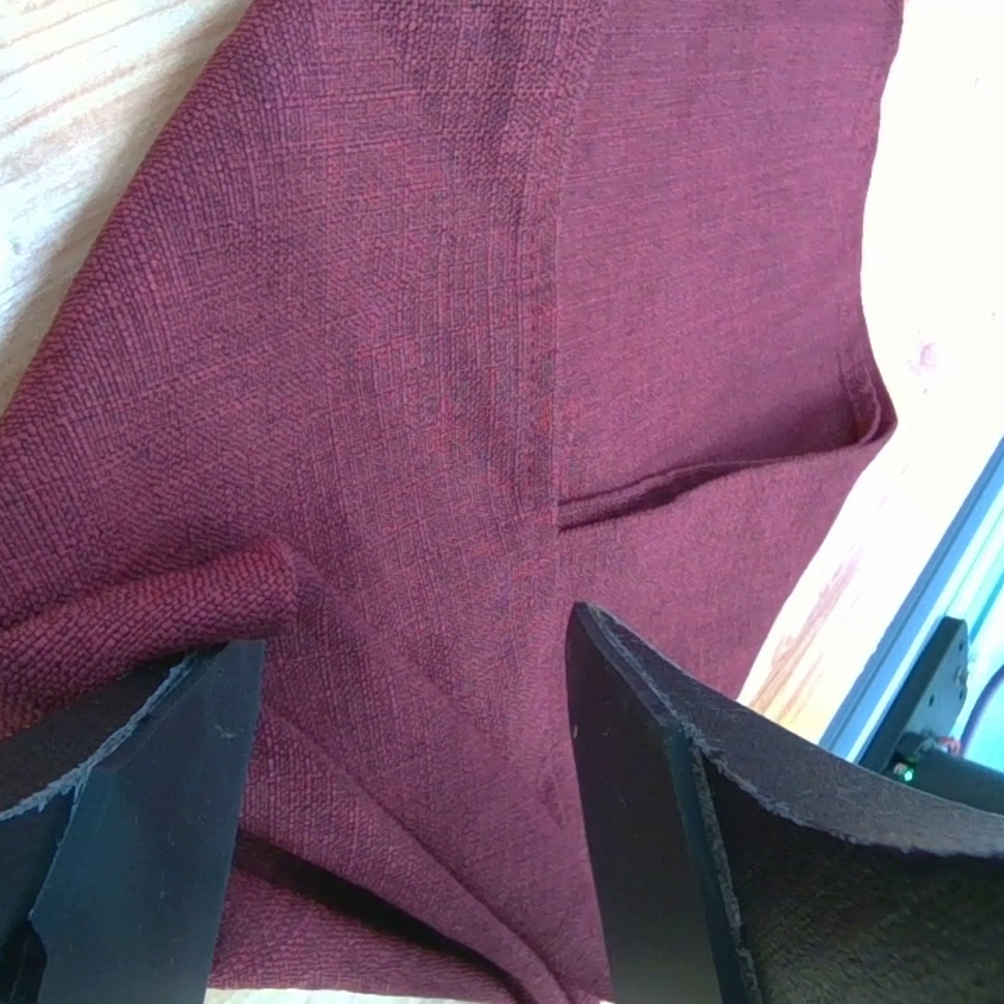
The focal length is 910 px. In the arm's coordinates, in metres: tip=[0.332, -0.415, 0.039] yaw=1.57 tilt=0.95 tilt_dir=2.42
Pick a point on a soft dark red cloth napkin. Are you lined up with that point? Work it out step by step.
Soft dark red cloth napkin: at (449, 388)
Spot straight below the gripper: (325, 593)
Error right in the picture: about 0.031 m
Error up in the picture: about 0.036 m
Picture right, in the arm's axes = (cos(yaw), sin(yaw)) = (cos(1.57), sin(1.57)) = (0.001, 1.000)
Picture up, in the arm's axes = (-sin(yaw), cos(yaw)) = (-1.000, 0.001)
Move = error right * picture right + error up * picture up = 0.031 * (0.001, 1.000) + 0.036 * (-1.000, 0.001) = (-0.036, 0.031) m
Goal = tip + move = (0.332, -0.415) + (-0.036, 0.031) = (0.296, -0.384) m
Distance to move = sqrt((-0.036)^2 + 0.031^2) = 0.048 m
Lined up (within 0.02 m)? 0.048 >= 0.02, so no
